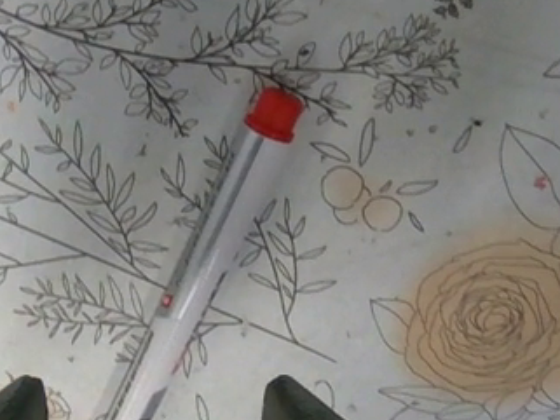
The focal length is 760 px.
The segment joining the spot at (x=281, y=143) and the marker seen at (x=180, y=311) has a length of 1.7 inches.
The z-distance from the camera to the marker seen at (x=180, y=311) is 6.6 inches.
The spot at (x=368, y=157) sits 6.5 inches from the camera.
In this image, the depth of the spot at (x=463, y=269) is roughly 6.9 inches.
